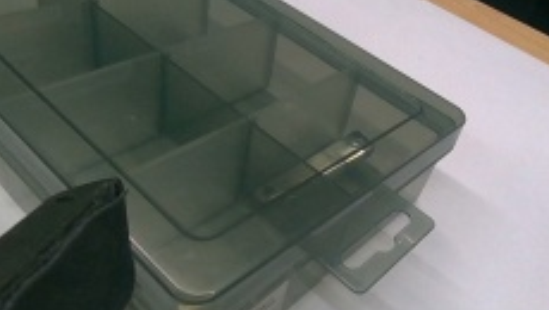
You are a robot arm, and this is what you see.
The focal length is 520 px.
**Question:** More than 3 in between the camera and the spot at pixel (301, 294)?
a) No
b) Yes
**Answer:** b) Yes

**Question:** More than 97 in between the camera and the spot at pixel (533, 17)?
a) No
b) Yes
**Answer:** a) No

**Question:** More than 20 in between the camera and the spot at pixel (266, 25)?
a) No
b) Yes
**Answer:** a) No

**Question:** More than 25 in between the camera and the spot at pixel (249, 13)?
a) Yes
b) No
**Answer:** b) No

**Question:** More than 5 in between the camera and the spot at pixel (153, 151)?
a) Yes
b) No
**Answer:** a) Yes

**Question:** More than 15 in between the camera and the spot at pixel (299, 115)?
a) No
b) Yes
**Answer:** a) No

